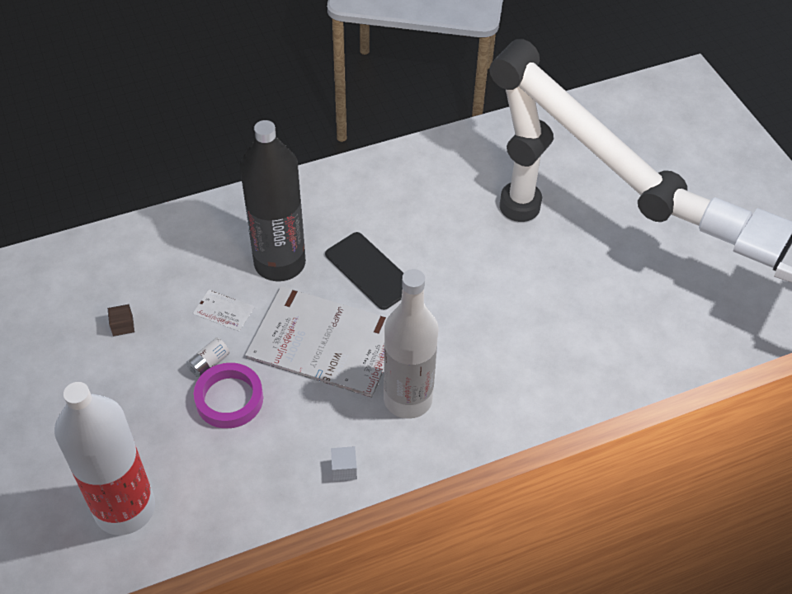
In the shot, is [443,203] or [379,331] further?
[443,203]

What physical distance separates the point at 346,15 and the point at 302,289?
1172 millimetres

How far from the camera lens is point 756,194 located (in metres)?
1.930

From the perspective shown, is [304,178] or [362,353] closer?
[362,353]

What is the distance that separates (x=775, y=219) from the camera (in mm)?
1607

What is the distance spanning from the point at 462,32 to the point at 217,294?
123.1 cm

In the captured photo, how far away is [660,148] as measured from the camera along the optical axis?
1994 mm

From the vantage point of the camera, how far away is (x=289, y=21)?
134.16 inches

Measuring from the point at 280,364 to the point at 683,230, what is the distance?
739 millimetres

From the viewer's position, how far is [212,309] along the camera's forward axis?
1759mm

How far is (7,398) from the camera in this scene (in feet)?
5.428

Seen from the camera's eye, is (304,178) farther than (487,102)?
No

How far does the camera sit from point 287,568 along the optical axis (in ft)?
2.925

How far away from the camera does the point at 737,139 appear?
201.2 centimetres

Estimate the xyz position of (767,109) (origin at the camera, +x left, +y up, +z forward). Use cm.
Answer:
(-110.2, 55.6, 320.2)

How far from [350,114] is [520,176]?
4.705ft

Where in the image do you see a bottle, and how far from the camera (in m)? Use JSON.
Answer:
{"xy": [410, 351], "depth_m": 1.497}

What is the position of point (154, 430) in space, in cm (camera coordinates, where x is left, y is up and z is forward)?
(36.3, -20.0, 162.5)
